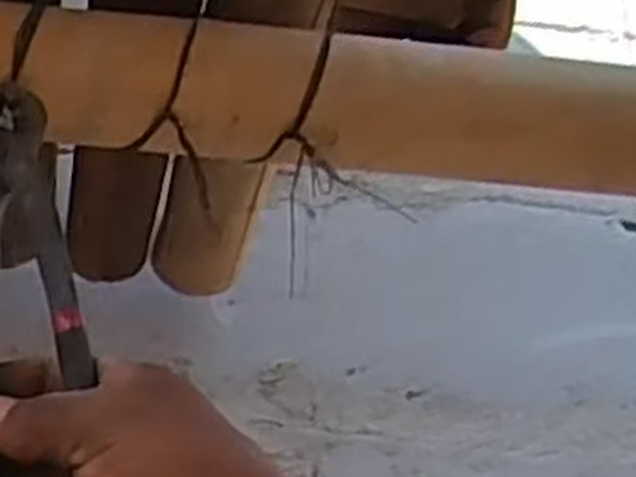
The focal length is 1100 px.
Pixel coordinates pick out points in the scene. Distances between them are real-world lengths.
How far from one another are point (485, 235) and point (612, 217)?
0.11 m

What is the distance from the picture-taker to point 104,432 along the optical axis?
341mm

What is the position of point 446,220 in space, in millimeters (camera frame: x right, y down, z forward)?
(92, -12, 834)

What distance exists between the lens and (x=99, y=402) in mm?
348

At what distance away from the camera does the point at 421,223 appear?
82.1 centimetres

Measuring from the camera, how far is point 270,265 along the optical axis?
0.76 metres

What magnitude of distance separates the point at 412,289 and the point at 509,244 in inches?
3.47

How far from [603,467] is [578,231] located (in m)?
0.19

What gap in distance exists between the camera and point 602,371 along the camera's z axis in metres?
0.79

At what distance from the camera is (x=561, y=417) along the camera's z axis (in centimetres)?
78.3

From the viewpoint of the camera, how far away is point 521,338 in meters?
0.80

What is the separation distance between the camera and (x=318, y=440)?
2.279 feet

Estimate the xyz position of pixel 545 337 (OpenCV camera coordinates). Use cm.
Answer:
(15.7, 7.0, 79.9)

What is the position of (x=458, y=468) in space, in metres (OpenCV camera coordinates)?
(0.090, 0.150, 0.726)

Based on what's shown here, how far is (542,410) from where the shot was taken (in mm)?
786
